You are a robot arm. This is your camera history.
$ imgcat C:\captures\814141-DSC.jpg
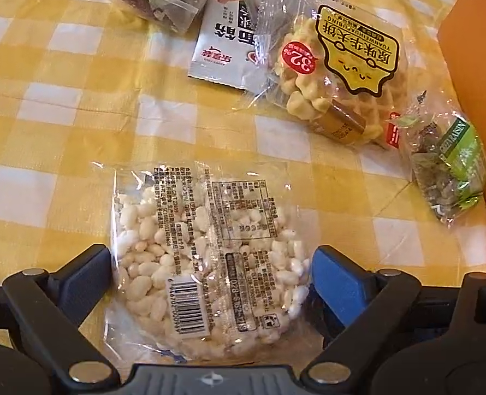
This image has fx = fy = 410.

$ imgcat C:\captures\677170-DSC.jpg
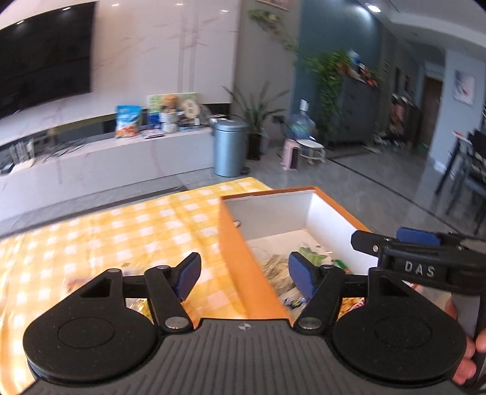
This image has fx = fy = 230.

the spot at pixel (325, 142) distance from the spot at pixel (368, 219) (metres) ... 0.958
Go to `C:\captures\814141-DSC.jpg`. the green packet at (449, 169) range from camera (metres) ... 0.198
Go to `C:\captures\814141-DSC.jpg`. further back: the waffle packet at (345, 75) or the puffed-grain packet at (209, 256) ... waffle packet
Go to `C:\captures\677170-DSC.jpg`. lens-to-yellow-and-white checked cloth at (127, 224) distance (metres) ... 0.453
